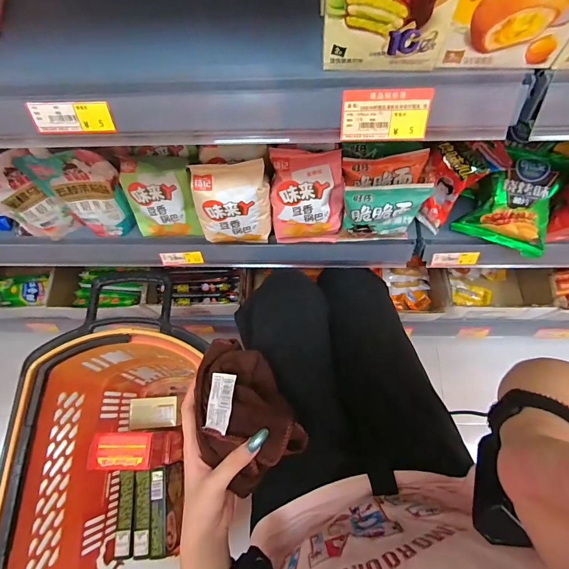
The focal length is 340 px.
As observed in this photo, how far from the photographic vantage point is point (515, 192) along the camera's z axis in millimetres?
445

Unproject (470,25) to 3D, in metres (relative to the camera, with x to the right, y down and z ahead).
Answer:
(0.128, -0.178, 0.236)

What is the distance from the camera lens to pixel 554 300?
666 millimetres

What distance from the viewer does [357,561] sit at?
272mm

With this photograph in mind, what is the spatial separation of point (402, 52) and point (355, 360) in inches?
14.50

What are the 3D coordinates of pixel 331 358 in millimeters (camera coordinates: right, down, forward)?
(67, 105, 485)

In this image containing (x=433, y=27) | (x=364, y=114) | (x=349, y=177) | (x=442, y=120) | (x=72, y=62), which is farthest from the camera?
(x=349, y=177)

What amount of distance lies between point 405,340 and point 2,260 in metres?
0.686

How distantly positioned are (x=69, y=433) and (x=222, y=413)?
1.524ft

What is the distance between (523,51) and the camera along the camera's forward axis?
249mm

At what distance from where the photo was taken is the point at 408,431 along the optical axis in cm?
44.6

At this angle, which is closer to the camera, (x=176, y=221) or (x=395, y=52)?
(x=395, y=52)

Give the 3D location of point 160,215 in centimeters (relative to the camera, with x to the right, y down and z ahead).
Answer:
(-17.0, -9.5, 47.2)

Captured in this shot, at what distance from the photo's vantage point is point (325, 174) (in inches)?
16.79

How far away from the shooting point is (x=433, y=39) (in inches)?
9.56

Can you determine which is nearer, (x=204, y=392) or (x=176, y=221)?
(x=204, y=392)

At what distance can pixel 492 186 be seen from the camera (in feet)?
1.500

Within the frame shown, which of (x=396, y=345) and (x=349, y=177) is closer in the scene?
(x=349, y=177)

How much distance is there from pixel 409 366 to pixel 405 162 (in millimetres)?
284

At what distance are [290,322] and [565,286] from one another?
0.592 meters

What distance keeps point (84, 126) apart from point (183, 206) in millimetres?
178

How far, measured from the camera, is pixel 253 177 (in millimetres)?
411

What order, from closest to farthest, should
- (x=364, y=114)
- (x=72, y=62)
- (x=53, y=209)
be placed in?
(x=364, y=114) < (x=72, y=62) < (x=53, y=209)
